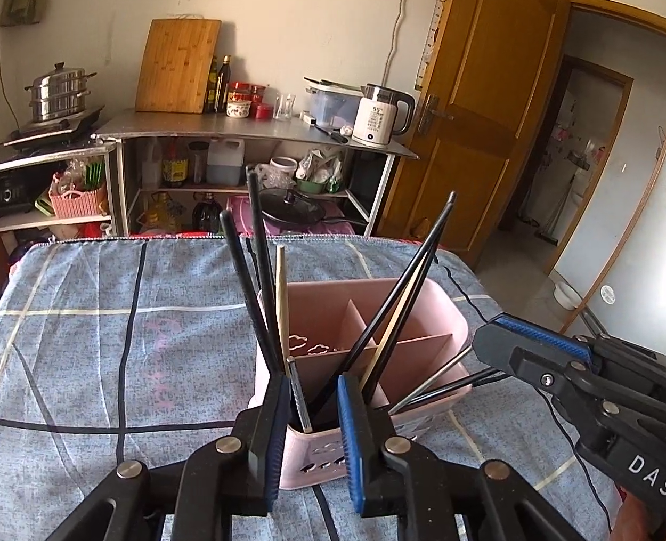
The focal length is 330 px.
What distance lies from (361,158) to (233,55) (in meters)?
0.794

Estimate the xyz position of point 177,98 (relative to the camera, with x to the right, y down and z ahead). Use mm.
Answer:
(-641, -744, 1135)

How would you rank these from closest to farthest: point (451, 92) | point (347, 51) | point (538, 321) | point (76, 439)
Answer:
point (76, 439) → point (451, 92) → point (347, 51) → point (538, 321)

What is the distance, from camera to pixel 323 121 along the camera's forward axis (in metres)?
1.289

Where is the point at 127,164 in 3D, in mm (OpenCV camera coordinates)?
(-730, -399, 967)

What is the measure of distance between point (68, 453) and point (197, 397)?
0.140 meters

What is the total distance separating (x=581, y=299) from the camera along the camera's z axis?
2.115 m

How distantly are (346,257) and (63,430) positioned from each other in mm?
444

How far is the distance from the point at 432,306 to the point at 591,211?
9.159 ft

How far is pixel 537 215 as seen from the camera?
3169mm

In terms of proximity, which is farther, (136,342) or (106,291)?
(106,291)

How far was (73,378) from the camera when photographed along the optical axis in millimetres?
235

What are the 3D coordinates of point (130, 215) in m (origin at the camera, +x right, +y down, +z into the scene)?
(-0.768, -0.228, 1.074)

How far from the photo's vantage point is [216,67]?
3.775 feet

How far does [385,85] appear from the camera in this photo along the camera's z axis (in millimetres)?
1464

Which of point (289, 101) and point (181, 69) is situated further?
point (289, 101)

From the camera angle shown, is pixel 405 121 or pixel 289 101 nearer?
pixel 405 121

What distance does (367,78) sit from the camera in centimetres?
141.4

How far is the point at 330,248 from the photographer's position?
52.3cm

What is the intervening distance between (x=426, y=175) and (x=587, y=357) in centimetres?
146.1

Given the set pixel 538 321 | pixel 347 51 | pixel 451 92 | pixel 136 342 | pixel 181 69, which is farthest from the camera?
pixel 538 321

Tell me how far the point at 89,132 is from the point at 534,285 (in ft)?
9.599

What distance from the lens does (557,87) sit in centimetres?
216.1
